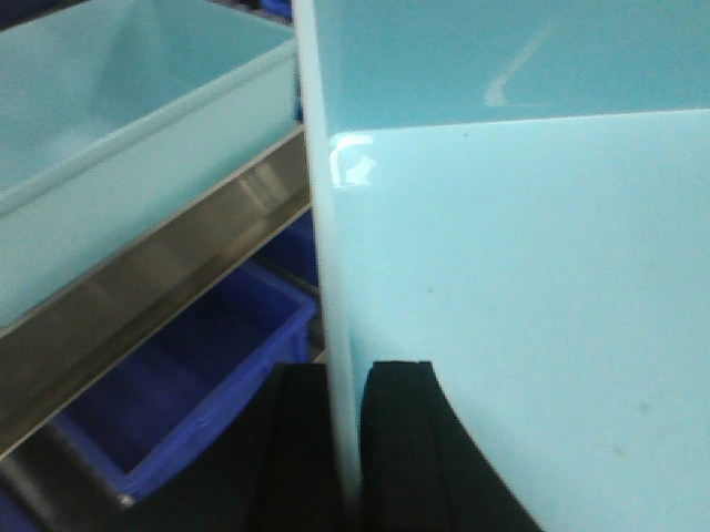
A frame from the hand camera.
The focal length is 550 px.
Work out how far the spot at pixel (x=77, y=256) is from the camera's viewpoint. Maybe 36.1 cm.
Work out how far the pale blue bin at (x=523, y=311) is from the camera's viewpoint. Maybe 18.7 cm.
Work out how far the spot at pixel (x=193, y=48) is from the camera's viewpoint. Maybe 53.4 cm.
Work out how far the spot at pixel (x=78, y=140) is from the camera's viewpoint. Maybe 51.8 cm.
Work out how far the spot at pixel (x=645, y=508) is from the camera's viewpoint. Maybe 14.8 cm.
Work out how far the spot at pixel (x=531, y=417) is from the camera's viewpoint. Maybe 16.4 cm.
